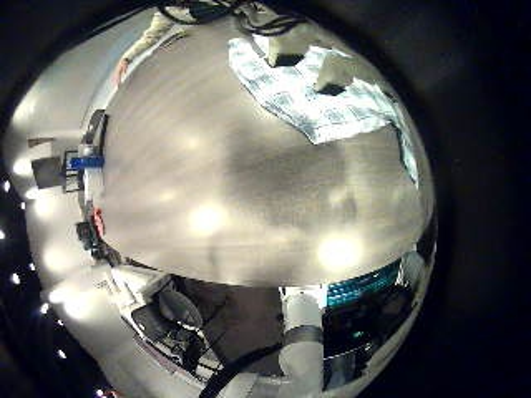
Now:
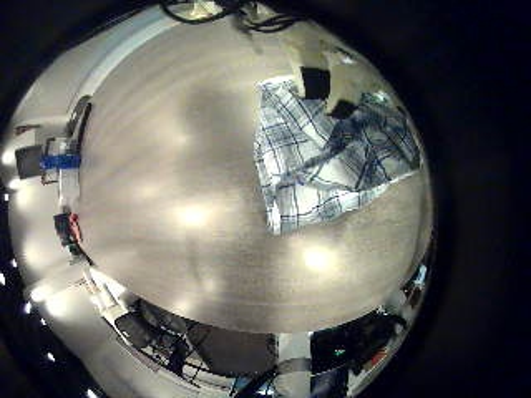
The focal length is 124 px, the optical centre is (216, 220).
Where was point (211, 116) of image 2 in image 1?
[198, 108]
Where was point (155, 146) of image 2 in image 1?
[164, 134]
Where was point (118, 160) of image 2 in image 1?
[138, 150]
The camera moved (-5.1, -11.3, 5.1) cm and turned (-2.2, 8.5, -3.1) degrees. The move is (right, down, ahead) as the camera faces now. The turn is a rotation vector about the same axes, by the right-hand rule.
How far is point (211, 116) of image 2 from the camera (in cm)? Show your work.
In image 1: (198, 108)
Lens distortion: too large to triangulate
Estimated depth ≈ 15.3 cm
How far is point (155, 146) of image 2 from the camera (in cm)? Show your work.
In image 1: (164, 134)
Lens distortion: too large to triangulate
Estimated depth ≈ 19.8 cm
